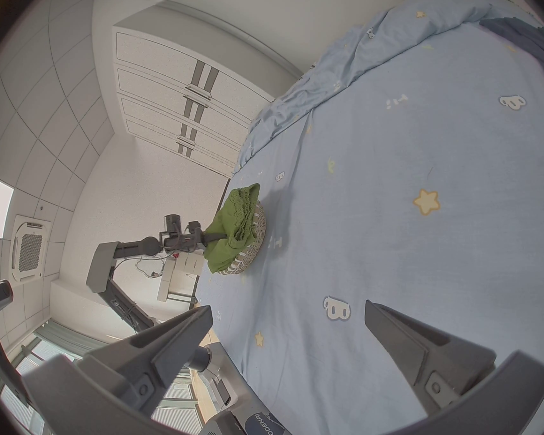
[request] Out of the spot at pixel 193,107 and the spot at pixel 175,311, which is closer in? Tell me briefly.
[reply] The spot at pixel 193,107 is nearer.
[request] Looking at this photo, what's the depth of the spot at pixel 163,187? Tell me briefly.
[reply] Roughly 2.49 meters from the viewpoint.
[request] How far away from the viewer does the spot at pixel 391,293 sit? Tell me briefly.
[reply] I'd say 0.16 meters.
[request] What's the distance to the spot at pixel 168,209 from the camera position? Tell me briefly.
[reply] Maybe 2.57 meters.
